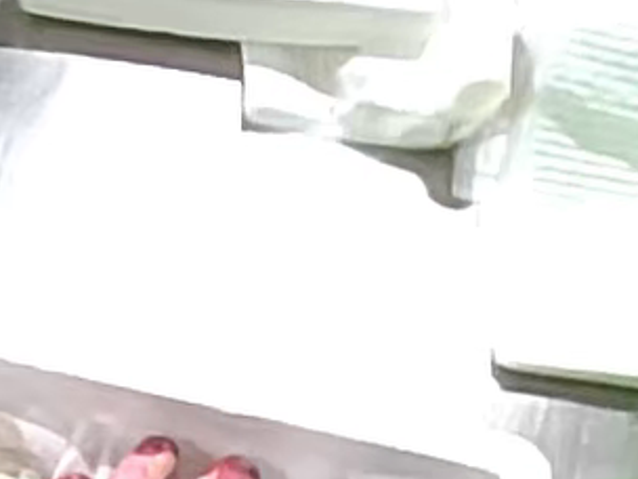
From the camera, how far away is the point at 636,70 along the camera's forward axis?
617mm

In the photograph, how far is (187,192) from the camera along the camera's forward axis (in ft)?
2.02

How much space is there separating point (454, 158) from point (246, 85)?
0.351 feet

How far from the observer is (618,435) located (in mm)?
601

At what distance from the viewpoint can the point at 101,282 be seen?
58.3 centimetres

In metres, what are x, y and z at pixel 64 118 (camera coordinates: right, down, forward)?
(-0.123, -0.058, 0.623)

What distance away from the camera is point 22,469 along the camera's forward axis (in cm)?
45.3

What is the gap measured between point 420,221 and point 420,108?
5.5cm

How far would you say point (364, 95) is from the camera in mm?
631

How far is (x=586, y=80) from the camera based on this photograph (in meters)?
0.62

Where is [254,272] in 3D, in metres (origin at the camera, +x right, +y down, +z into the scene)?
(-0.030, 0.015, 0.609)

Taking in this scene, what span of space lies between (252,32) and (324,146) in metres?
0.07

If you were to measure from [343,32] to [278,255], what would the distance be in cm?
11.8

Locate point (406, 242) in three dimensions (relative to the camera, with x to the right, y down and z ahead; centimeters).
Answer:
(4.1, 0.1, 63.2)

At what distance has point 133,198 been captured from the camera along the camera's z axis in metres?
0.61

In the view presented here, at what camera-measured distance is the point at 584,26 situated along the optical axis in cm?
61.0

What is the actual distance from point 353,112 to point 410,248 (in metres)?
0.07

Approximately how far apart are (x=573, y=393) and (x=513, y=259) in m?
0.07
